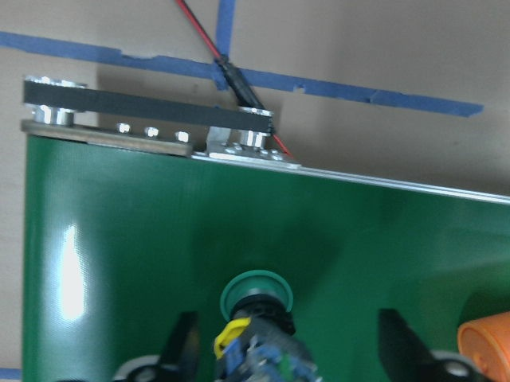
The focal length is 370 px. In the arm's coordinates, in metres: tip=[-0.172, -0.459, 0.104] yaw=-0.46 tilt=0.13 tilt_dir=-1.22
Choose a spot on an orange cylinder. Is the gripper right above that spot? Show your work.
Orange cylinder: pixel (484, 337)
Going straight down, the gripper lands at: (275, 291)
Gap right in the image ≈ 0.111 m
Gap up in the image ≈ -0.030 m
Image right, in the arm's axes = (cos(yaw), sin(yaw)) = (cos(-0.46), sin(-0.46)) = (0.896, -0.444)
Image up, in the arm's axes = (-sin(yaw), cos(yaw)) = (0.444, 0.896)
Move = gap right × image right + gap up × image up = 0.111 × (0.896, -0.444) + (-0.030) × (0.444, 0.896) = (0.086, -0.076) m
New position = tip + move = (-0.172, -0.459) + (0.086, -0.076) = (-0.086, -0.535) m
Length of the move = √(0.086² + (-0.076)²) = 0.115 m
Lined up (within 0.02 m)? 0.115 ≥ 0.02, so no
